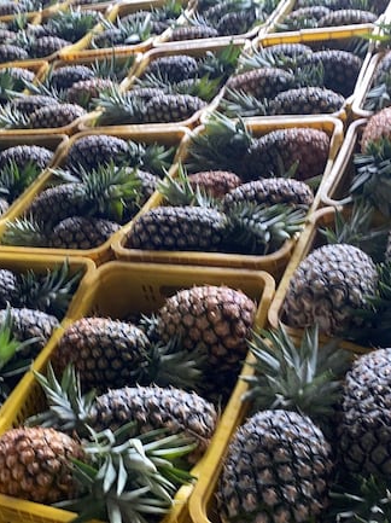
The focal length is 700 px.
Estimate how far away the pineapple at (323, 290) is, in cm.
160.2
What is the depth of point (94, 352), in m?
1.750
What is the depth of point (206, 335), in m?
1.759
